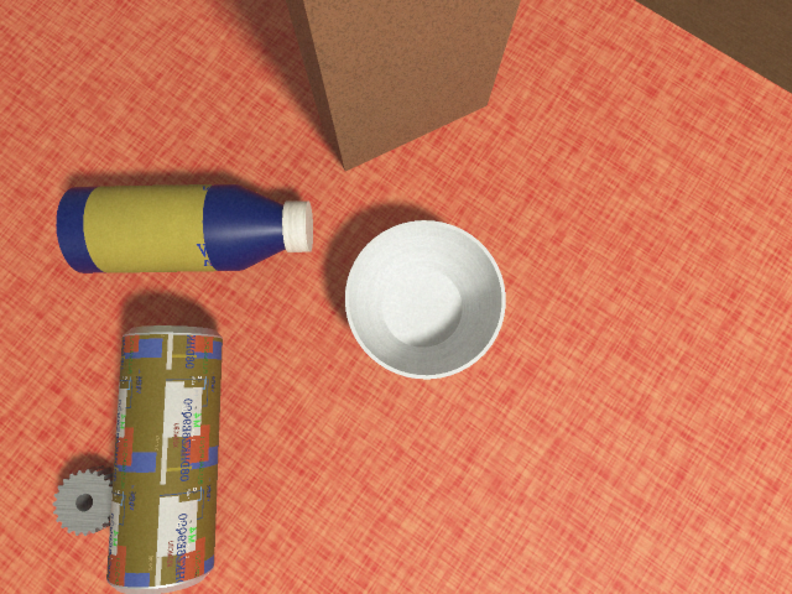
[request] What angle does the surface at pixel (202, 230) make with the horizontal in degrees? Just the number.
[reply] 20
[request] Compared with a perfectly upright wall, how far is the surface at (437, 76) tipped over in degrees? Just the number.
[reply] 0
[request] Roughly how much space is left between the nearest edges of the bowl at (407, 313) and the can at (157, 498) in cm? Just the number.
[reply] 7
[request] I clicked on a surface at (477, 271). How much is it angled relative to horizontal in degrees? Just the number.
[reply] 64
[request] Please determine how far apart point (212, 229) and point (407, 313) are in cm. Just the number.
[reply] 12
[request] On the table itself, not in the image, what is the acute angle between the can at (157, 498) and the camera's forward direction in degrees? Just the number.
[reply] 0
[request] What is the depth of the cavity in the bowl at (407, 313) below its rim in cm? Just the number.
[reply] 4
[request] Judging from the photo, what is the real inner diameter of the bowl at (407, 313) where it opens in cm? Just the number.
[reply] 8
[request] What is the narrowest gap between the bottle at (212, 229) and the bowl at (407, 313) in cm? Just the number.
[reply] 3
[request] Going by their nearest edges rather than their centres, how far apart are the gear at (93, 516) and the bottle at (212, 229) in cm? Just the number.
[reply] 11
